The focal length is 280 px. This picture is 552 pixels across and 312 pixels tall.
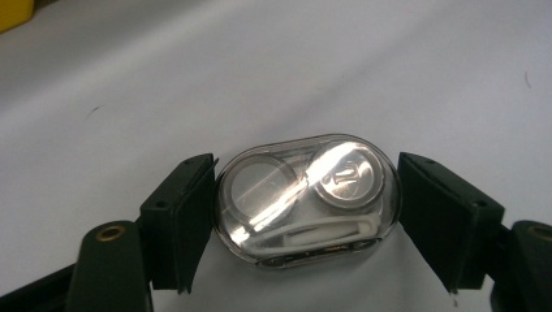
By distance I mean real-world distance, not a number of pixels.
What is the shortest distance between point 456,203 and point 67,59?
17.0cm

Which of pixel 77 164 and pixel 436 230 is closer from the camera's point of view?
pixel 436 230

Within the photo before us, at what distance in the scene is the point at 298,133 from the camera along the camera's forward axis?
0.121 metres

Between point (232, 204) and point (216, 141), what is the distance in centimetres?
4.6

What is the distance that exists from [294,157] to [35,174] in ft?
0.351

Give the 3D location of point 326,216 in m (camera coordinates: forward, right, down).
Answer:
(0.079, 0.014, 0.017)

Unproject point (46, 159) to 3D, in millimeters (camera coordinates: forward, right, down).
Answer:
(116, -95, 1)

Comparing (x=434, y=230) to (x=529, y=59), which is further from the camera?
(x=529, y=59)

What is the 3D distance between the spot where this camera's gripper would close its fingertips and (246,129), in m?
0.030

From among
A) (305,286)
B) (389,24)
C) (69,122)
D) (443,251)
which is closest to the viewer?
(443,251)

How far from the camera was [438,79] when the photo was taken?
131 mm

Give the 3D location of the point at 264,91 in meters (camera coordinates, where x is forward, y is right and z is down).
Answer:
(0.129, -0.005, -0.029)

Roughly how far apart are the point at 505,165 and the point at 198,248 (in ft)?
0.404

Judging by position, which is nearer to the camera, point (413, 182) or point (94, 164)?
point (413, 182)

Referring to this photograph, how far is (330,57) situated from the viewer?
0.136 metres

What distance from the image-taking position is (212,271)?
0.328 feet

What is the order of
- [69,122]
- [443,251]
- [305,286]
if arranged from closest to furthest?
1. [443,251]
2. [305,286]
3. [69,122]

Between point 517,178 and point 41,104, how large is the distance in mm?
206

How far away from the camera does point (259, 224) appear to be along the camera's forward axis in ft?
0.255

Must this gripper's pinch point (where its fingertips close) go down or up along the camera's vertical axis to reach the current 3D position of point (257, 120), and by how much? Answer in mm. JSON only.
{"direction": "up", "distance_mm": 23}

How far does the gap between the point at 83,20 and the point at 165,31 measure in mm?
45

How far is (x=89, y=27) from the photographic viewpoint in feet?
0.471

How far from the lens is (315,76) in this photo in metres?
0.132

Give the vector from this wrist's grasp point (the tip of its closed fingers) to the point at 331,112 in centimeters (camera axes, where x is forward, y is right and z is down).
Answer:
(1.1, 1.5, -2.7)

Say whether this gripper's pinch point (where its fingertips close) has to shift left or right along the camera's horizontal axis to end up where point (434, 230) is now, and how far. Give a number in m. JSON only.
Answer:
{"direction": "right", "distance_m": 0.032}

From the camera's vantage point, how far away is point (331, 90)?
12.9cm

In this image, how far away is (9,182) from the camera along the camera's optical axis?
11.2 centimetres
